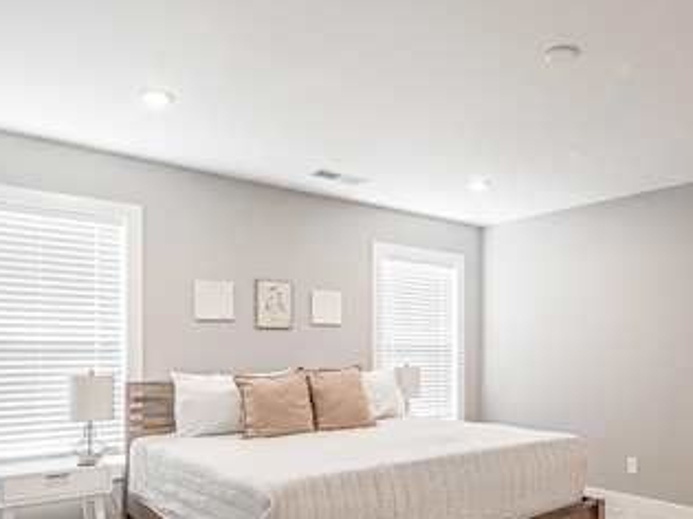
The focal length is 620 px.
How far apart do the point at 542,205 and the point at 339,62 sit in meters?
2.96

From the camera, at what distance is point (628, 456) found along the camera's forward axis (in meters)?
4.53

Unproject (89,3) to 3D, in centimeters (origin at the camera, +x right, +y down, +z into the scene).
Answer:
(-90, -91, 268)

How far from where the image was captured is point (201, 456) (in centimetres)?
335

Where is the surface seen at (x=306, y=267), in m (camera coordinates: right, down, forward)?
(-0.27, 0.09, 5.22)

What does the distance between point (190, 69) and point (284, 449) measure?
6.38 feet

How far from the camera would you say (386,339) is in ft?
18.5

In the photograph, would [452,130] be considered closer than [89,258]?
Yes

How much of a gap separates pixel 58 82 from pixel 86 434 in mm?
1998

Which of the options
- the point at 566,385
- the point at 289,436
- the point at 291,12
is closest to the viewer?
the point at 291,12

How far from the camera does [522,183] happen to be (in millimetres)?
4722

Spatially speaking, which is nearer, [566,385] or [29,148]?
[29,148]

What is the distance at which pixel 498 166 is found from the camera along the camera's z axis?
4.33 metres

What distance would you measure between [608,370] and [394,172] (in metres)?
2.35

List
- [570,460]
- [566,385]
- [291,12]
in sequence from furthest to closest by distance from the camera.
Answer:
[566,385], [570,460], [291,12]

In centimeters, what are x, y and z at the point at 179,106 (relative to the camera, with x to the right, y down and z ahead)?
(-82, -76, 364)

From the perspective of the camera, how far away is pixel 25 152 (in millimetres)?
4279

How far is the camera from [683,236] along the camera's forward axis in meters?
4.39

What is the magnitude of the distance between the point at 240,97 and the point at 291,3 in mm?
984

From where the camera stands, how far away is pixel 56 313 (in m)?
4.25

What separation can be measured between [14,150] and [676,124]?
3860 millimetres

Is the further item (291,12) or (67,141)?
(67,141)

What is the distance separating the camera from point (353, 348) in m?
5.41
